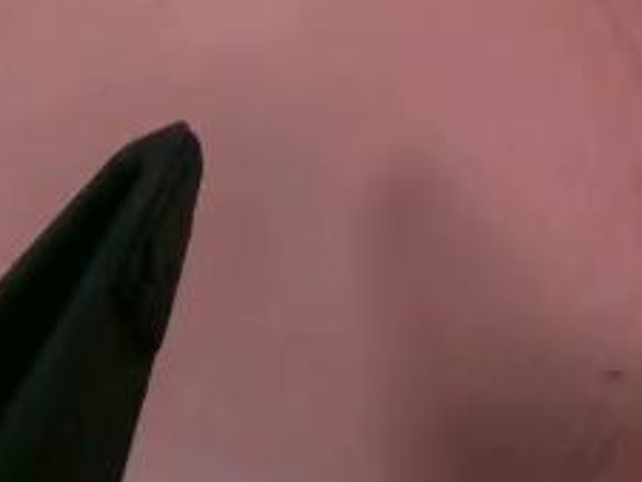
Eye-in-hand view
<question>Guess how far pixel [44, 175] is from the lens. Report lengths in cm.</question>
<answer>18.0</answer>
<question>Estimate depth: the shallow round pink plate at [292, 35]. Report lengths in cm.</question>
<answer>17.0</answer>
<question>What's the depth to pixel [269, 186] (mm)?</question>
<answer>164</answer>
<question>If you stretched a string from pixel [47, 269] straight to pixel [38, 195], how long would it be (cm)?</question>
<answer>8.5</answer>
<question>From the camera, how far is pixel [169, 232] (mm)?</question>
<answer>115</answer>
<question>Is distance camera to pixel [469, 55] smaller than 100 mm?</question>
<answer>No.</answer>
